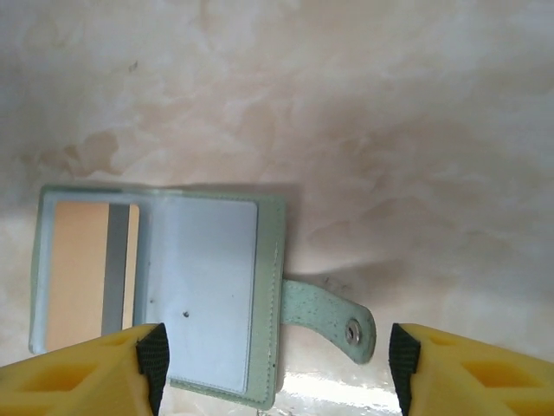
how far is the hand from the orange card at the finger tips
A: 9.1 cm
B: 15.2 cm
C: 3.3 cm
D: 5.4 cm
B: 15.2 cm
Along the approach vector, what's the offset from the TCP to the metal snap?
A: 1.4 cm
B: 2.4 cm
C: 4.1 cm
C: 4.1 cm
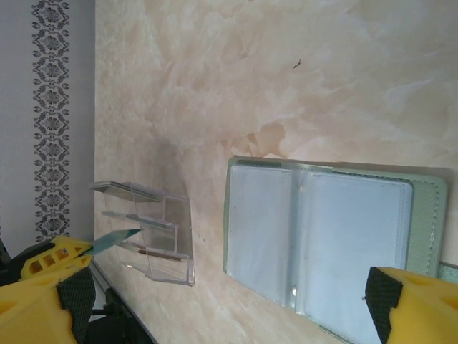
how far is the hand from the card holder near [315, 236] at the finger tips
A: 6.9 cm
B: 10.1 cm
B: 10.1 cm
